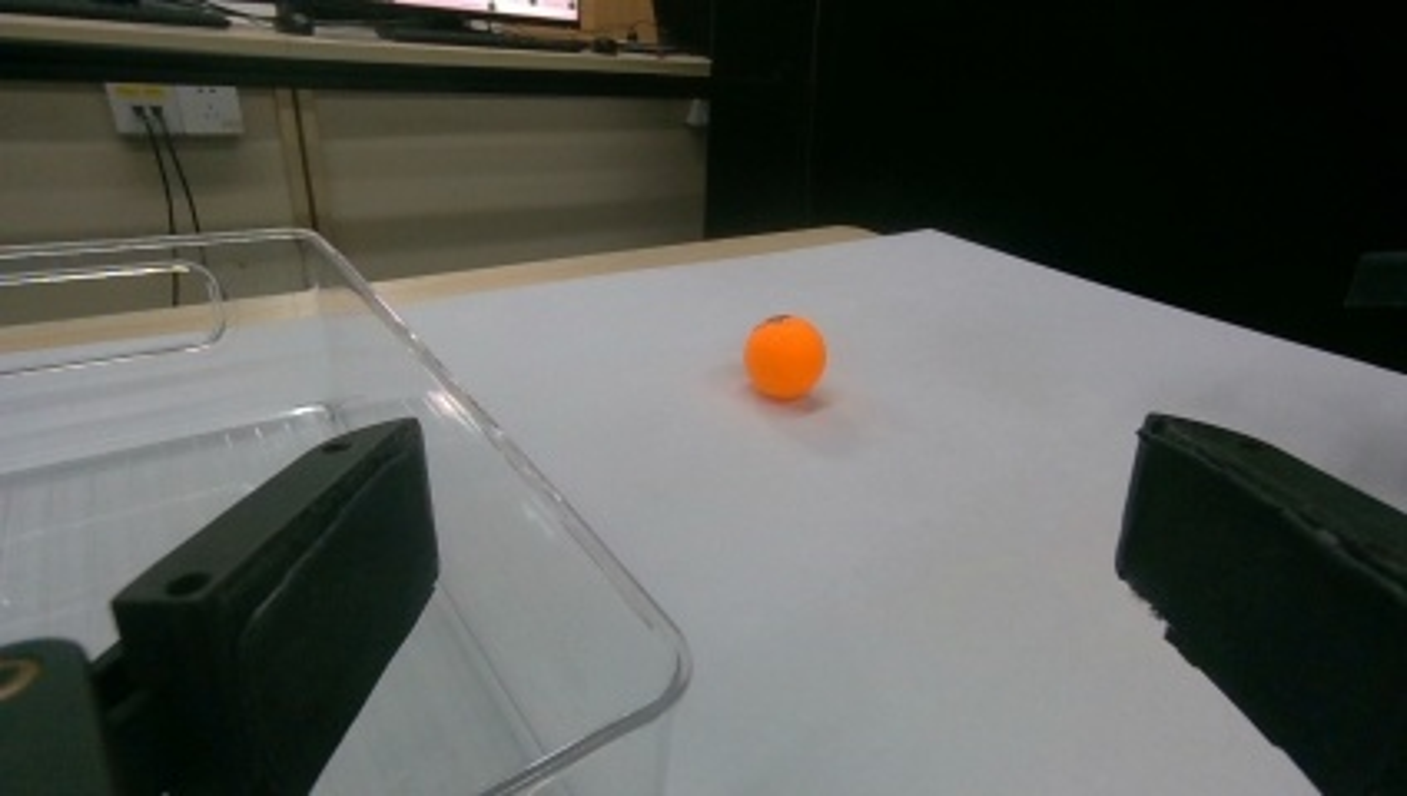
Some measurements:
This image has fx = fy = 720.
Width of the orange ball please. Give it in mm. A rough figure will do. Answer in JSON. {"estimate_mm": 38}
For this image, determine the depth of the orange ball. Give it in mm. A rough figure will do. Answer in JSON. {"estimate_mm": 336}
